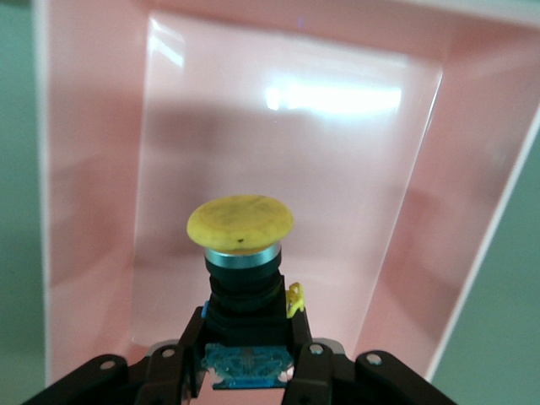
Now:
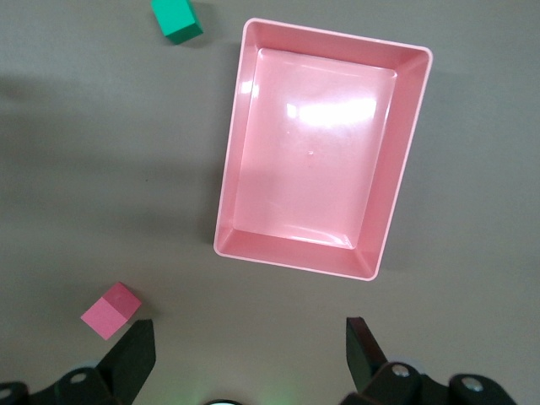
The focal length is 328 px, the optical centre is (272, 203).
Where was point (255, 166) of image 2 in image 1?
[157, 242]
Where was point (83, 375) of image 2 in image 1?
on the gripper
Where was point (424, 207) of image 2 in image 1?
[462, 324]
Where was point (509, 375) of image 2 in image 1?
out of view
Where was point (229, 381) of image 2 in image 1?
out of view
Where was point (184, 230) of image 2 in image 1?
[42, 339]
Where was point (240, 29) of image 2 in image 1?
out of view
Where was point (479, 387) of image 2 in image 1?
on the gripper
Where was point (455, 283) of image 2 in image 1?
out of view
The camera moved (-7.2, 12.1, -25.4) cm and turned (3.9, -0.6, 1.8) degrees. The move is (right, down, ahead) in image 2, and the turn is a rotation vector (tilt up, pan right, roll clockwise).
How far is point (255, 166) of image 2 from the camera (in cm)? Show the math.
In image 1: (157, 242)
Lens distortion: small
Without the rotation = (157, 242) rotated by (-3.9, 0.6, -1.8) degrees = (161, 268)
Shift in y = 268 - 166 = 102 px
Pixels from centre = 268 - 203 = 65 px
Depth = (focal length · move down - pixels from centre · move ahead) / shift = (328 · 12.1 - 65 · (-25.4)) / 102 = (3968.8 - (-1651)) / 102 = 5619.8 / 102 = 55.1 cm
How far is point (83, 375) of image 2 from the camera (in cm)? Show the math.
In image 1: it moves with the camera, so can't triangulate
Depth by eye ≈ 10.4 cm
